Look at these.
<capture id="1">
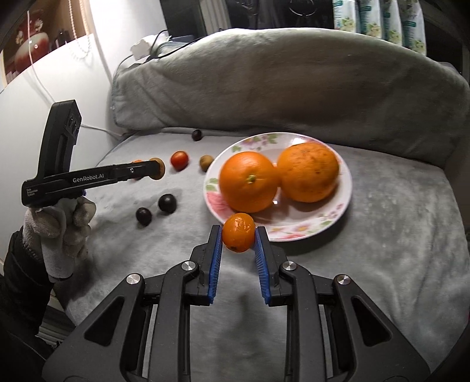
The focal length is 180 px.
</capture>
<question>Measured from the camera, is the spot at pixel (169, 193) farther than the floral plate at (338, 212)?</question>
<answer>yep</answer>
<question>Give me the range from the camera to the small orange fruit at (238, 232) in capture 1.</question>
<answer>The small orange fruit at (238, 232) in capture 1 sits about 117 mm away.</answer>
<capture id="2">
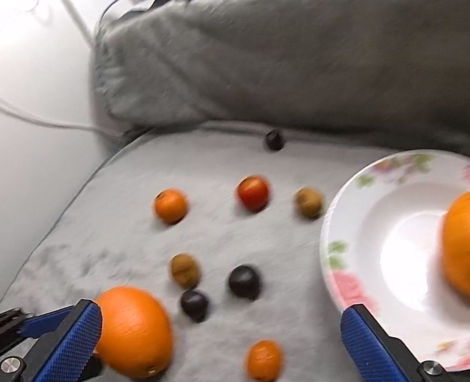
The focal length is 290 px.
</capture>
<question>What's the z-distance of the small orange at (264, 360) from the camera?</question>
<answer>Close to 160 mm.</answer>
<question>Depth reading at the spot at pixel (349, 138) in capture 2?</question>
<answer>The camera is 304 mm from the spot at pixel (349, 138) in capture 2.</answer>
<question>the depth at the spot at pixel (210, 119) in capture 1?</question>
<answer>I'd say 347 mm.</answer>
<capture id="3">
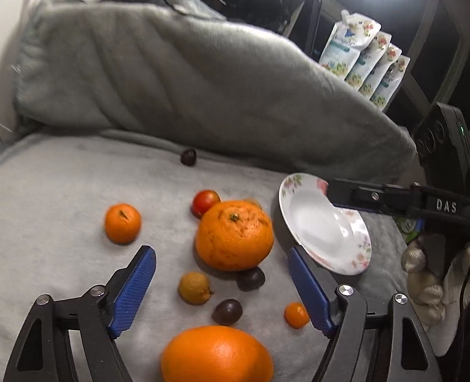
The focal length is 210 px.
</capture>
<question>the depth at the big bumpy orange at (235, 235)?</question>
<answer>That's 169 mm.</answer>
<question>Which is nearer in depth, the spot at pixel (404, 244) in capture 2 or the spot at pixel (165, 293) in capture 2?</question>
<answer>The spot at pixel (404, 244) in capture 2 is closer.</answer>
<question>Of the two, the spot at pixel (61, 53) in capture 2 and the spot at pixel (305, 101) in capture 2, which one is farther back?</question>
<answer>Probably the spot at pixel (61, 53) in capture 2.</answer>
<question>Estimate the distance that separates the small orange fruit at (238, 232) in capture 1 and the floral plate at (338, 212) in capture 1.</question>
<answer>About 109 mm.</answer>
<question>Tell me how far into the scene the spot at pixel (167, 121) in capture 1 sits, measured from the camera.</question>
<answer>Somewhere near 409 mm.</answer>
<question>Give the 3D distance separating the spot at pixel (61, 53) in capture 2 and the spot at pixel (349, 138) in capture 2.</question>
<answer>455 mm</answer>
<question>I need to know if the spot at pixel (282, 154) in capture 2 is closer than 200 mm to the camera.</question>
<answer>nope</answer>
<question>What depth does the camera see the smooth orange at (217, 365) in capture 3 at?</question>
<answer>The smooth orange at (217, 365) in capture 3 sits about 89 mm away.</answer>
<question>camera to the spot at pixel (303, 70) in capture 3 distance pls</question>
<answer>About 239 mm from the camera.</answer>
